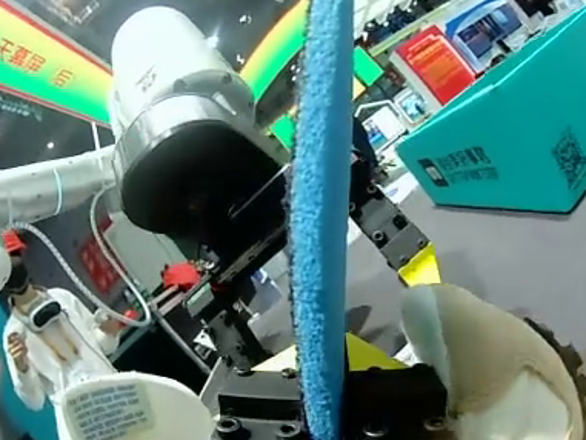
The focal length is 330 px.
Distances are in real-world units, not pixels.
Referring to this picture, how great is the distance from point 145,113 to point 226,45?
779.3 cm

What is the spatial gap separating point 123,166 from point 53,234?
24.231ft

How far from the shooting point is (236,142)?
143 millimetres

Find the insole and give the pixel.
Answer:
[322, 173]

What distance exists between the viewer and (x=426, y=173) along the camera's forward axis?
1.644ft

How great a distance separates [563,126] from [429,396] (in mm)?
289

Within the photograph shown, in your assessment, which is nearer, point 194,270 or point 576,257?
point 576,257

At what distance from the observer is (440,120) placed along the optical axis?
1.135ft

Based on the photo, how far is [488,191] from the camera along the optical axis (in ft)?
1.141

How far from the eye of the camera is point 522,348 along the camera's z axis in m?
0.067

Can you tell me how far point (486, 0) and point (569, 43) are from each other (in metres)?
8.315

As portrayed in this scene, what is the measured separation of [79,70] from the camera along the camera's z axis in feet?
14.854

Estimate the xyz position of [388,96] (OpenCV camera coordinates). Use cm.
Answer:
(227.9, -305.7, 736.4)

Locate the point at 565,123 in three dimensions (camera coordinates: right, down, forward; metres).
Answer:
(0.248, -0.091, 0.214)

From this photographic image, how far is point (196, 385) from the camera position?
1866 millimetres

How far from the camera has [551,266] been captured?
195mm

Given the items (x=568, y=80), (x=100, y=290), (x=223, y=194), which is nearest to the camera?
(x=223, y=194)

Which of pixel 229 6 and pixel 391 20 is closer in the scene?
pixel 229 6
